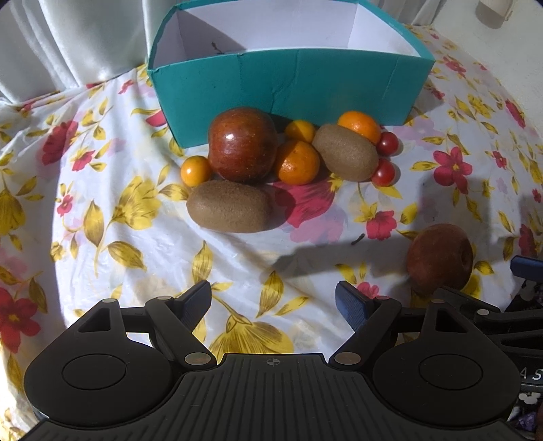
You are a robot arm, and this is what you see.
Input: camera-to-floral cloth seen at (102, 210) minus camera-to-shiny red apple seen at (242, 146) (centimeters)?
Output: about 4.1 centimeters
Input: From the camera, how far is the surface at (480, 251) (centimeters)?
Output: about 22.1 centimeters
Input: How far into the scene is the teal box seen at (288, 85), counting from the camera (centimeters)?
Output: about 20.9 centimeters
Input: dist the shiny red apple seen at (242, 146) to the teal box seen at (288, 85) (centimeters)?
Output: about 7.8 centimeters
Input: What's the depth of the surface at (476, 189) in this frame (centimeters)?
Output: about 25.3 centimeters
Input: What's nearer the camera in this picture, the surface at (320, 166) or the surface at (303, 54)?
Output: the surface at (303, 54)
